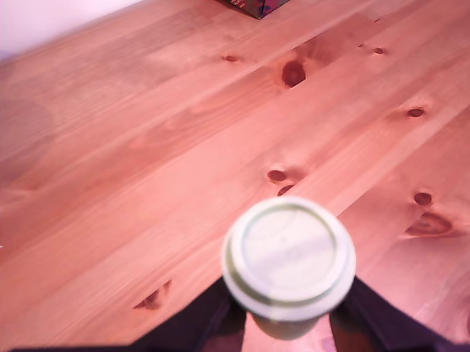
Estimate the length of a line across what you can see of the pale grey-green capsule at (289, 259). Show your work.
Physical size ≈ 3.2 cm
Endpoints: (240, 304), (336, 218)
Size in the image = √((336 − 240)² + (304 − 218)²) = 129 px
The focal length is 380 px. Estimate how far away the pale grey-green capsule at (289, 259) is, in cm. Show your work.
Distance from the camera = focal length × physical size / size in the image = 380 × 3.2 / 129 = 9.4 cm
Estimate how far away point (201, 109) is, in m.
0.387
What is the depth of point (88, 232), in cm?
30.7
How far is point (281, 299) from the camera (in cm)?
8.5
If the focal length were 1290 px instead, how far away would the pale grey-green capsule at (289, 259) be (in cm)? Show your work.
Distance from the camera = focal length × physical size / size in the image = 1290 × 3.2 / 129 = 32.0 cm
